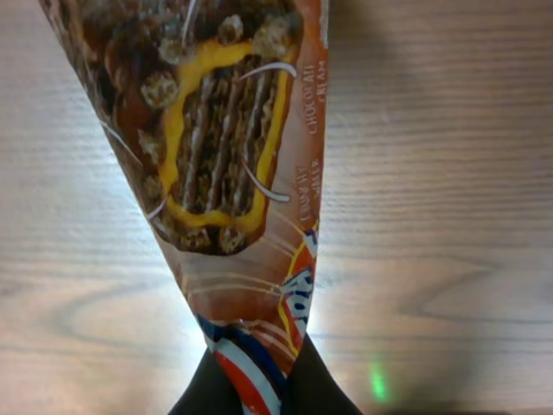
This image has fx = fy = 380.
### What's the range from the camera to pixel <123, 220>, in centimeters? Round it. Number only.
19

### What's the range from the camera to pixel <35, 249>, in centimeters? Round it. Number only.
20

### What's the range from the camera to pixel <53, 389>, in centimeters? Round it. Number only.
29

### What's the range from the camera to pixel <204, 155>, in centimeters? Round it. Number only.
6

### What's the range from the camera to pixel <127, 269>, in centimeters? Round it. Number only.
21

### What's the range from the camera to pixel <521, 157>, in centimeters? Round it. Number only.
18

